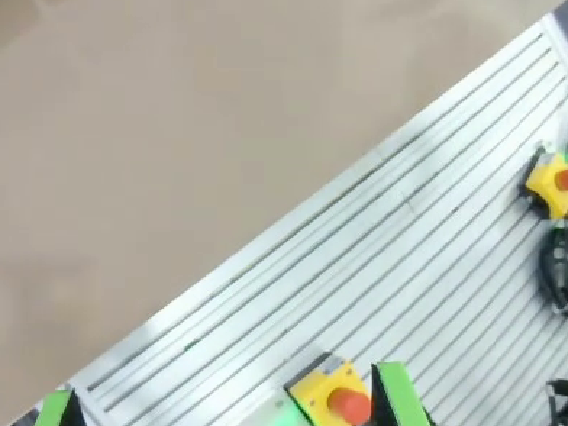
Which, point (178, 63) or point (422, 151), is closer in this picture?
point (178, 63)

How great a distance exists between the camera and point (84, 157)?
1.378 ft

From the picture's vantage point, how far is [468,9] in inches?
23.92

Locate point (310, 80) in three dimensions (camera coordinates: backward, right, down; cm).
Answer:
(-50.9, 2.8, -13.0)

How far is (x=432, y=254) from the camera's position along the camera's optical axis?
0.721m

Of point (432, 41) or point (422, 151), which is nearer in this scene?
point (432, 41)

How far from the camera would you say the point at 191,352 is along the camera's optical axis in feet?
1.909

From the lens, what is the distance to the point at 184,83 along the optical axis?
45.8 cm

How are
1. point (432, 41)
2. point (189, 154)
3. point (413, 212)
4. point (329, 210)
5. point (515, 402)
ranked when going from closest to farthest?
point (189, 154)
point (432, 41)
point (329, 210)
point (413, 212)
point (515, 402)

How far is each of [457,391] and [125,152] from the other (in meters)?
0.587

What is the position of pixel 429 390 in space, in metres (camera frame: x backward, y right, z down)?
(-0.709, 0.214, 0.250)

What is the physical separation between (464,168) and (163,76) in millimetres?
485

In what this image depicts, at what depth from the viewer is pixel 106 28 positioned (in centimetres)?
43.3

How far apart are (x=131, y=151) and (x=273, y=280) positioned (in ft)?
0.854

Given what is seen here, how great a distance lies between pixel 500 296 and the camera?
771mm

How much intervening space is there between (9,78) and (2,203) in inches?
4.27

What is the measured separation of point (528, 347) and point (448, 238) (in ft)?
0.841

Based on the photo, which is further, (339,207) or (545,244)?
(545,244)

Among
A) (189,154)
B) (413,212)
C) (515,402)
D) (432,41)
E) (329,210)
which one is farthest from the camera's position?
(515,402)

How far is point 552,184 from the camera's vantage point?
29.54 inches

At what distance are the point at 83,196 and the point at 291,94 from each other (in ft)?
0.714

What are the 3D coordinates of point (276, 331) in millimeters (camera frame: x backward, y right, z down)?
(-623, -8, 142)

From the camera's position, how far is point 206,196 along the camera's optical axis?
1.510 feet
